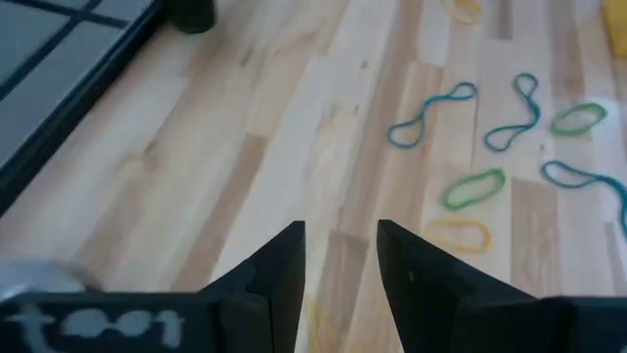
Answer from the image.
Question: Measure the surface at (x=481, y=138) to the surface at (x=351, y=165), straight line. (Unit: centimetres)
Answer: Roughly 15.7 centimetres.

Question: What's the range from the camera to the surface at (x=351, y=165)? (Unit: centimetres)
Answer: It's 34.6 centimetres away.

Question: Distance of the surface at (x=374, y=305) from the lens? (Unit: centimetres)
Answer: Around 27.8 centimetres.

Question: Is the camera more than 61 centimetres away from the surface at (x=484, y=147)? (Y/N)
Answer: N.

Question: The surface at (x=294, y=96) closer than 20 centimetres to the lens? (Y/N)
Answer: N.

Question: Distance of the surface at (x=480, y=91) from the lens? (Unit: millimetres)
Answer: The depth is 399 millimetres.

